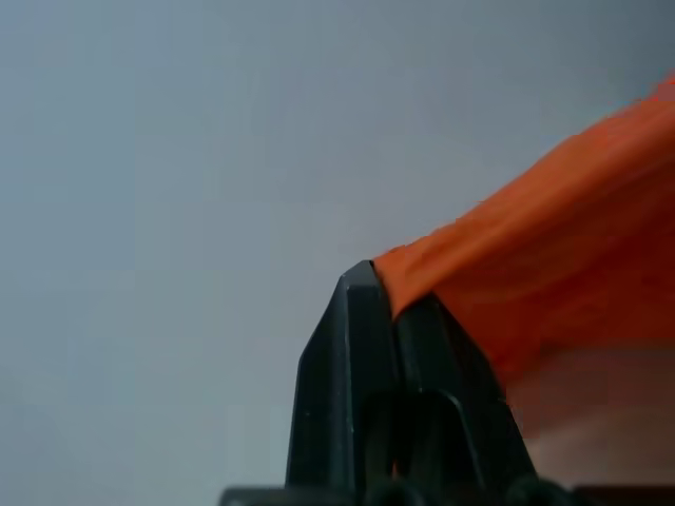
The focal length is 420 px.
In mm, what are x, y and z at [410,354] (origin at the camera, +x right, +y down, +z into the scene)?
(11, 16, 65)

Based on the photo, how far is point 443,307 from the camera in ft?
0.243

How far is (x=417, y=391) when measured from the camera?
2.43 inches

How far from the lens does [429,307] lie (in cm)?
7.3

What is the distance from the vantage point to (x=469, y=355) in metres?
0.068

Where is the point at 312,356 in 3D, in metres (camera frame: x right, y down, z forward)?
(-0.005, 0.017, 0.069)

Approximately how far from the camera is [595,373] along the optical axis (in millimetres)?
149

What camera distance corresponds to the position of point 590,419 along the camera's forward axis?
153 millimetres

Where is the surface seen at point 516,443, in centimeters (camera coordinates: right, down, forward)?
(2.6, 2.8, 6.0)

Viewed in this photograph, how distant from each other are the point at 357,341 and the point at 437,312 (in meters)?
0.016

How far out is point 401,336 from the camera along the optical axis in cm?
6.8

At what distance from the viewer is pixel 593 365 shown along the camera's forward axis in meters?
0.147

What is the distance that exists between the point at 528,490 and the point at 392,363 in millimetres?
24

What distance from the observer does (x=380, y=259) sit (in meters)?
0.084
